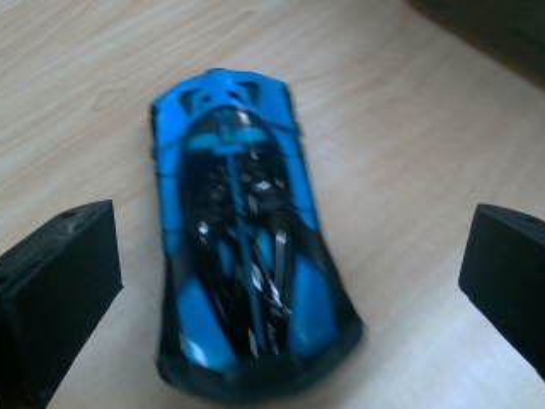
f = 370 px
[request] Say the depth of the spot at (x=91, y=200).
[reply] It's roughly 17.2 centimeters from the lens.
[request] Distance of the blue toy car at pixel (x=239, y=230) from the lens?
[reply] I'd say 13.0 centimeters.
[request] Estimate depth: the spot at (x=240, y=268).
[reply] Around 12.5 centimeters.
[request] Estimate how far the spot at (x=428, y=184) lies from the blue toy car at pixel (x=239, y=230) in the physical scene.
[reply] 10.0 centimeters
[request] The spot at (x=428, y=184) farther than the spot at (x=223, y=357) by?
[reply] Just about 6.2 centimeters.
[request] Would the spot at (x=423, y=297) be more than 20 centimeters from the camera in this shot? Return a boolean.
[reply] False
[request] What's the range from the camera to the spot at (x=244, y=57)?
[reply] I'd say 20.9 centimeters.
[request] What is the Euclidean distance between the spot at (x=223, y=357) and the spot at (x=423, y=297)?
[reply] Approximately 8.9 centimeters.
